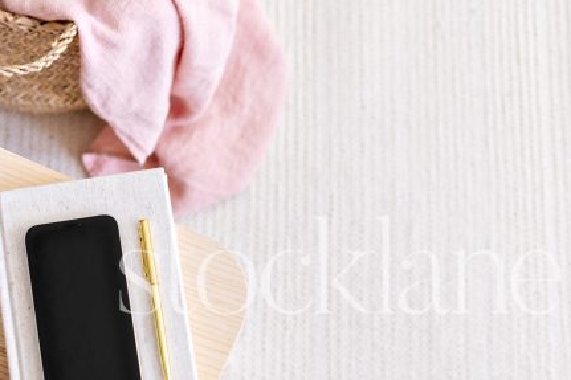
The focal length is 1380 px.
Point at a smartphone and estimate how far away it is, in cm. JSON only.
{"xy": [84, 315], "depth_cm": 103.2}
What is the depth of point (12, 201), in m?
1.042
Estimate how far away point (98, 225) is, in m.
1.041
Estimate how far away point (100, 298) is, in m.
1.036
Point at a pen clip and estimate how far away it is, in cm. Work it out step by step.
Pixel: (147, 252)
Opposite edges: (142, 219), (151, 282)
Span in the image = sqrt((151 - 142)^2 + (282 - 219)^2) = 64 px
Actual span: about 4.8 cm
Distance = focal length * actual span / span in the image = 1380 * 4.8 / 64 = 103.5 cm
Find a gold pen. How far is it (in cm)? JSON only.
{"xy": [155, 297], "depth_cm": 103.8}
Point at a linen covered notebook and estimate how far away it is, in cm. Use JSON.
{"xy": [93, 326], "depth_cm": 103.2}
